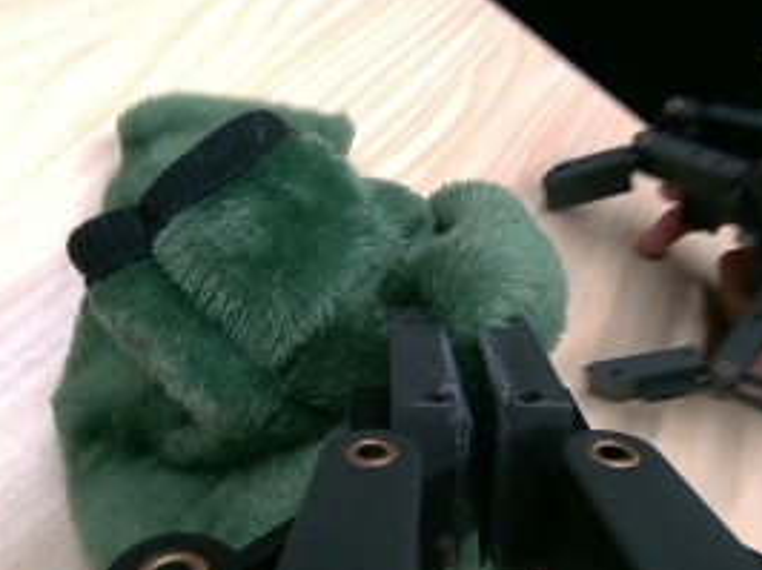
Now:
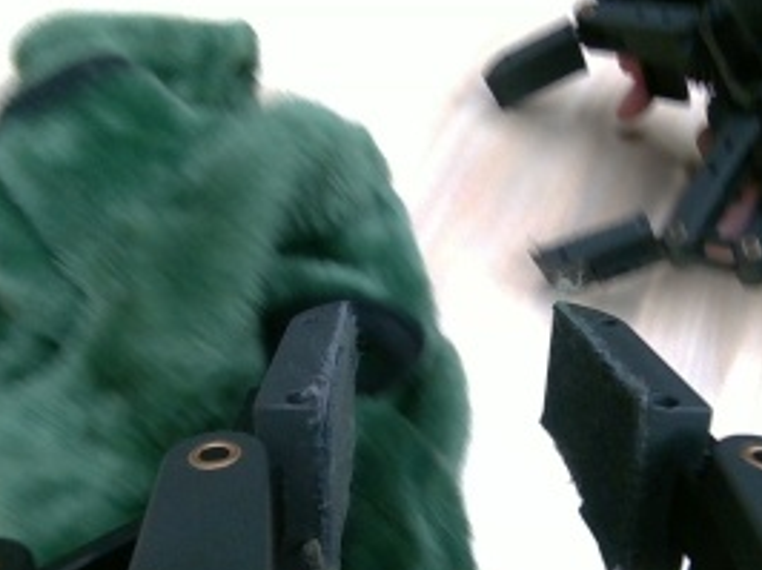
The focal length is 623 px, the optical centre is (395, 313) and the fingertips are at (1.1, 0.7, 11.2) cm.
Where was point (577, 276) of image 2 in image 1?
[624, 392]
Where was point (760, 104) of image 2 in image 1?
out of view
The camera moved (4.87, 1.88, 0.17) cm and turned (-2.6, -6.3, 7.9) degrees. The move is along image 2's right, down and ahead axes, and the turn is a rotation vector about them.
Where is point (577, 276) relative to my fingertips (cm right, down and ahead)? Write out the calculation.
In image 1: (624, 392)
Lens distortion: small
With the camera's turn undone = (624, 392) rotated by (2.6, 6.3, -7.9) degrees = (711, 328)
Disparity in x = 711 - 577 = 134 px
Pixels from centre = 711 - 395 = 316 px
Depth = (focal length * move right - pixels from centre * move ahead) / disparity = (623 * 4.87 - 316 * 0.17) / 134 = (3034.01 - 53.72) / 134 = 2980.29 / 134 = 22.2 cm
Right of the camera = (x - centre x) * depth / focal length = (577 - 395) * 22.2 / 623 = 6.5 cm
Down from the camera = (y - centre y) * depth / focal length = (276 - 313) * 22.2 / 623 = -1.3 cm
From the fingertips = (right, down, depth) - fingertips = (6.5, -1.3, 22.2) - (1.1, 0.7, 11.2) = (5.4, -2.0, 11.0) cm
If I closed now, would that point be between the fingertips? no
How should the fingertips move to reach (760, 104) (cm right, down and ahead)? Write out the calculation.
In image 1: out of view, so can't triangulate
Depth ~ 19.8 cm
Right of the camera ~ 11.8 cm
Down from the camera ~ -6.7 cm
From the fingertips = (right, down, depth) - fingertips = (11.8, -6.7, 19.8) - (1.1, 0.7, 11.2) = (10.7, -7.4, 8.6) cm
If I closed now, would that point be between the fingertips? no
